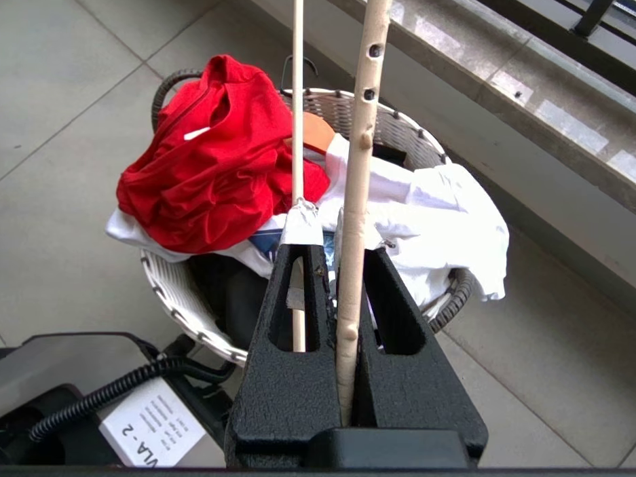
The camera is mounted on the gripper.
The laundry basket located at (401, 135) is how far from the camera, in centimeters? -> Roughly 54 cm
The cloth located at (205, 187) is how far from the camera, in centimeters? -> Roughly 43 cm
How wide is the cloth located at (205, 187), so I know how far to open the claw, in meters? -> Roughly 0.21 m
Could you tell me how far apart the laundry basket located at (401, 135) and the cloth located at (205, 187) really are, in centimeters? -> Roughly 26 cm
